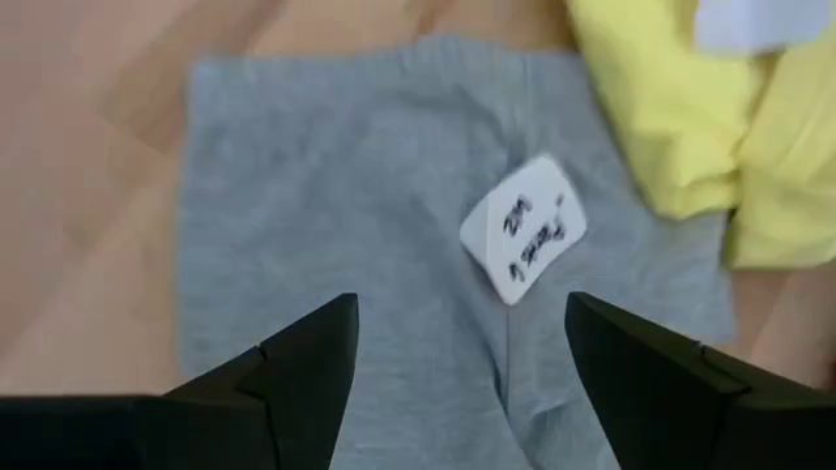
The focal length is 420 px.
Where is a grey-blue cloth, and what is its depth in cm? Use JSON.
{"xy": [353, 149], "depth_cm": 14.5}
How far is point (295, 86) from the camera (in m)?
0.149
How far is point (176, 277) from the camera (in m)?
0.137
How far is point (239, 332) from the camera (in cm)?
13.8
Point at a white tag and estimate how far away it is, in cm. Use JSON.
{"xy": [524, 226], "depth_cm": 14.7}
